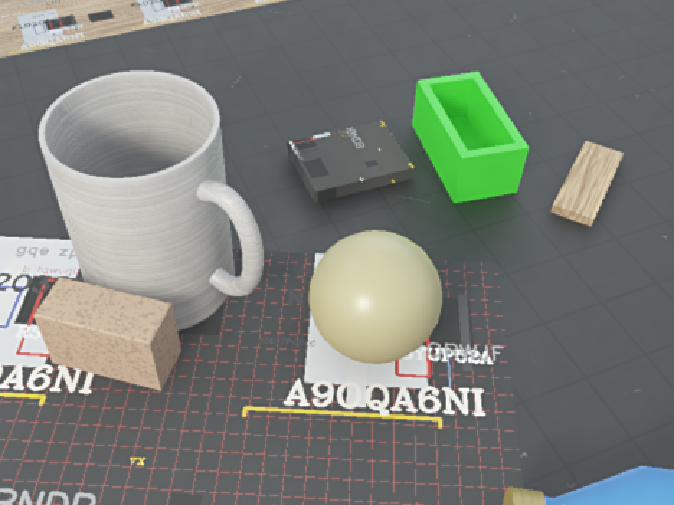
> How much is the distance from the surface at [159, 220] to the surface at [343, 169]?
about 16.6 centimetres
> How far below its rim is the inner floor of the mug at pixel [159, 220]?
about 10.3 centimetres
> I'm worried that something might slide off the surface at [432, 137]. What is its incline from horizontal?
about 90 deg
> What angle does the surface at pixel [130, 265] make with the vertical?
about 0 deg
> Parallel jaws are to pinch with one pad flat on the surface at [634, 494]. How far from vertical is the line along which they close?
about 33 deg
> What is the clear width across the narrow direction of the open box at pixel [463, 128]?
about 3.1 centimetres
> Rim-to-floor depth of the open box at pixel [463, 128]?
about 3.1 centimetres
